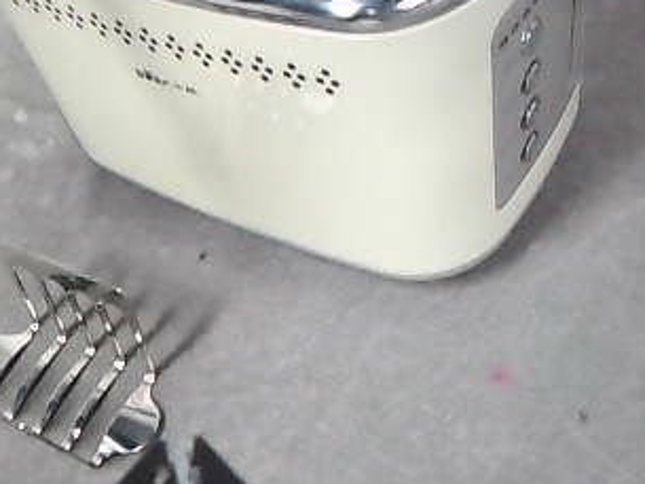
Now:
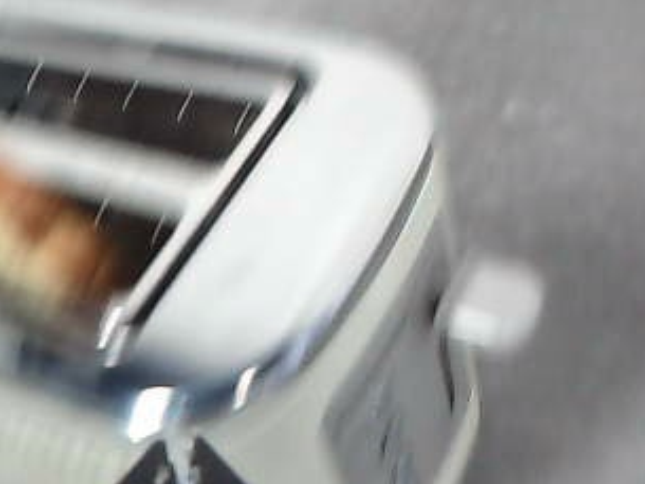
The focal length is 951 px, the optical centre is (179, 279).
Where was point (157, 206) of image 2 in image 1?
out of view
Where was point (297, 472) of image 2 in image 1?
[464, 82]
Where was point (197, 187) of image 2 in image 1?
out of view
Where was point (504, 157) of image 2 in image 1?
out of view
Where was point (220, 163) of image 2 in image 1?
out of view
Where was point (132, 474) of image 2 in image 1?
on the gripper
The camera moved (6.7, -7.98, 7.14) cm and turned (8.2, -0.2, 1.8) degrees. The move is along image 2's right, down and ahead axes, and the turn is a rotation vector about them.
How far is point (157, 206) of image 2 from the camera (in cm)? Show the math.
Match in image 1: out of view, so can't triangulate
Depth ≈ 29.2 cm
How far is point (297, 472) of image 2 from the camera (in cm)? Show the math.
Match in image 1: (464, 82)
Lens distortion: small
Corrected for the turn = (464, 82) rotated by (-8.2, 0.2, -1.8) degrees = (458, 212)
Parallax in y = 212 − 472 = -260 px
Pixels from centre = 212 − 279 = -67 px
Depth = (focal length × move down − pixels from centre × move ahead) ÷ parallax = (951 × (-7.98) − (-67) × 7.14) ÷ (-260) = (-7588.98 − (-478.38)) ÷ (-260) = -7110.6 ÷ (-260) = 27.3 cm
